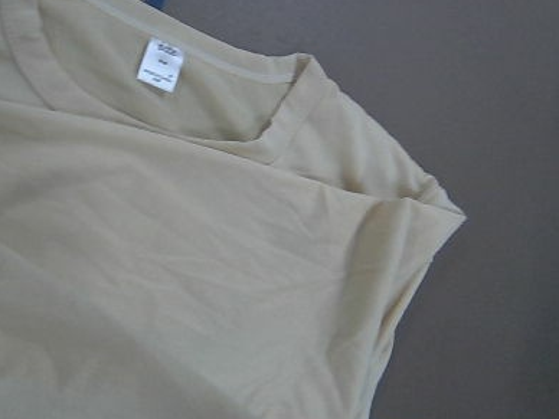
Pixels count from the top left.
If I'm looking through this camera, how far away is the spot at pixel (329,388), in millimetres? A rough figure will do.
395 mm

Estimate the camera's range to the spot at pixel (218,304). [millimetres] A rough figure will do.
374 mm

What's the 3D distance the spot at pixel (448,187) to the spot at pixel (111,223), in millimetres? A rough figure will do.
231 mm

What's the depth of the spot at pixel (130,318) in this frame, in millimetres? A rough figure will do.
351 mm

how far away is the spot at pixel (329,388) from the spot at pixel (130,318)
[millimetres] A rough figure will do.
125 mm

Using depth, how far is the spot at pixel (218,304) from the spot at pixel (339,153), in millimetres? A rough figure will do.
118 mm

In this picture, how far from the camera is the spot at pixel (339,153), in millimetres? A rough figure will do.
411 mm

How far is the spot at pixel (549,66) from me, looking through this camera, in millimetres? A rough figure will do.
505 mm

